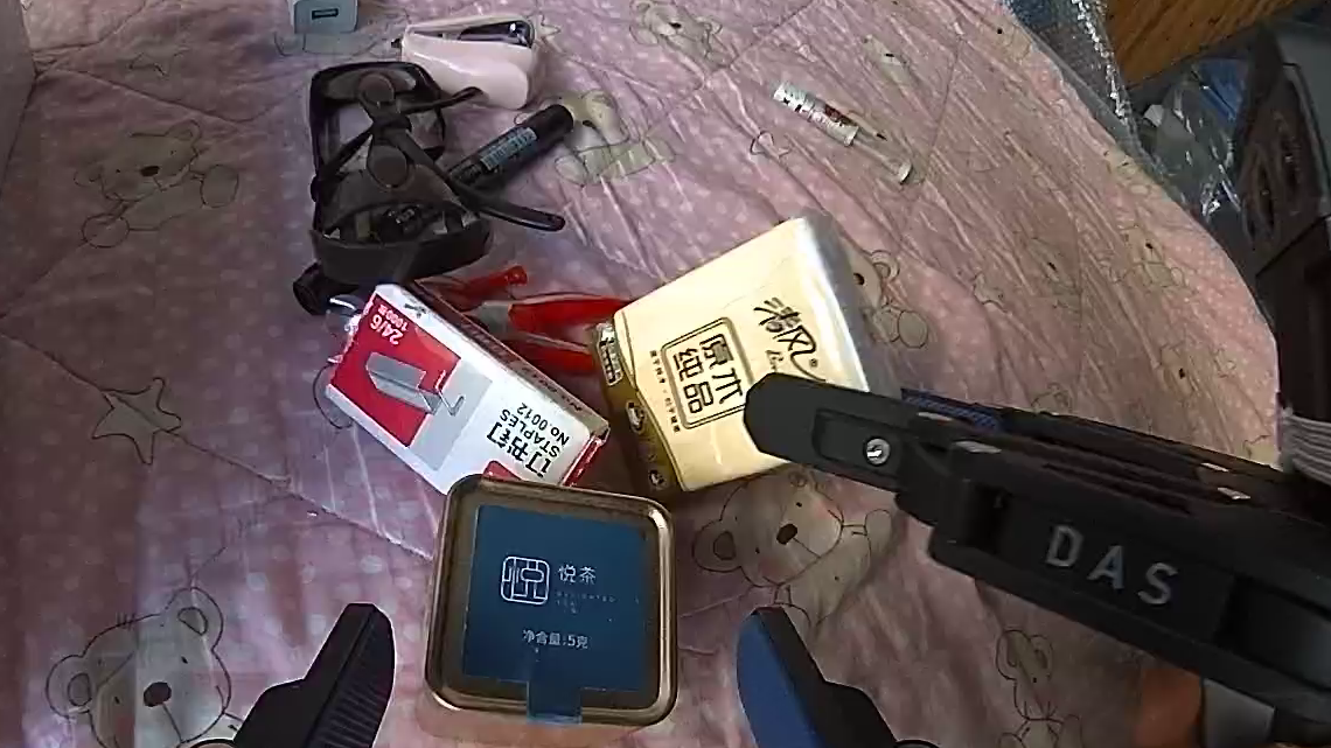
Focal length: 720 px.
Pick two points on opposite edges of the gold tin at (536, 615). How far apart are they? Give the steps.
Actual size: about 4.7 cm
Edge pixels: (431, 602), (673, 632)
Size in the image = sqrt((673 - 431)^2 + (632 - 602)^2) = 244 px
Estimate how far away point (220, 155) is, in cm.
23.1
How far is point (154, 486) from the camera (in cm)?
17.0
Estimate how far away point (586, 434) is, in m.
0.17
